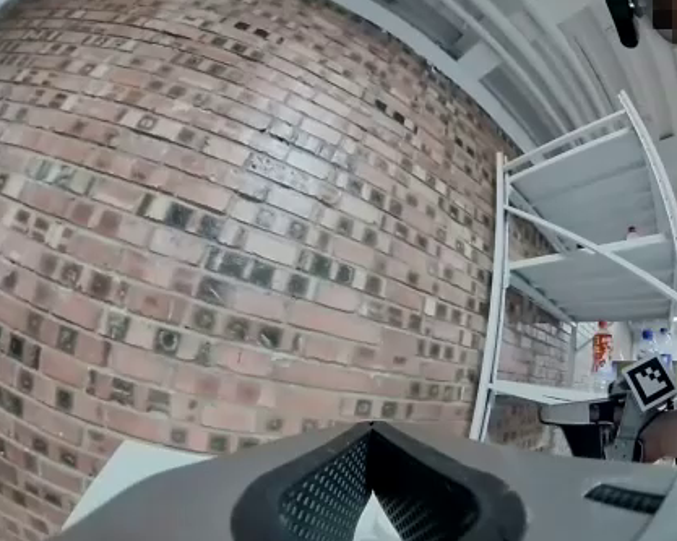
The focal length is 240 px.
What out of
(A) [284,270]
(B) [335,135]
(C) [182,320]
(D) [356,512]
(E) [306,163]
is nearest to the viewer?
(D) [356,512]

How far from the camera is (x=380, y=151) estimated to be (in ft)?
2.342

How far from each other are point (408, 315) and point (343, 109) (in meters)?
0.646

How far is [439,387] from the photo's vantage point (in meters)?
0.642

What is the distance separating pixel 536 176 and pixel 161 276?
4.197 ft

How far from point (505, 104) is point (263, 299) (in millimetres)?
1763

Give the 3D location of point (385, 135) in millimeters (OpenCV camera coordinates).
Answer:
(142, -438, 735)

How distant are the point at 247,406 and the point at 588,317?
5.489 ft

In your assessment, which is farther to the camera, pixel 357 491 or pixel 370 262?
pixel 370 262

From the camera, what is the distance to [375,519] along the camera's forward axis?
0.961ft

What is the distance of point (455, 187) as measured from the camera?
32.55 inches

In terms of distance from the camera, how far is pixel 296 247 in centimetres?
56.0

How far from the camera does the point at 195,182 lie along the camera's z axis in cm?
49.9

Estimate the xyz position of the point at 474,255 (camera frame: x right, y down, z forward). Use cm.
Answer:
(49.0, -6.0, 80.2)

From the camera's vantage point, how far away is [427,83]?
35.49 inches

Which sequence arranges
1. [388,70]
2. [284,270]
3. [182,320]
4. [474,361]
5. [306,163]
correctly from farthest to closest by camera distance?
[388,70] → [474,361] → [306,163] → [284,270] → [182,320]

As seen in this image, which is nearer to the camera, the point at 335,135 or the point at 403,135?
the point at 335,135

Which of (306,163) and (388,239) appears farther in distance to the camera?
(388,239)

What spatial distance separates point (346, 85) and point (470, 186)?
0.586 metres

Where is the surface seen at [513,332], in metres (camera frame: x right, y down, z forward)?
(0.725, 0.250, 0.839)

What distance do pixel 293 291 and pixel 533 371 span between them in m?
1.156

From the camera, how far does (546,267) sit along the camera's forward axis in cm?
66.6

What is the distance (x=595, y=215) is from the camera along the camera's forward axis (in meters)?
0.790
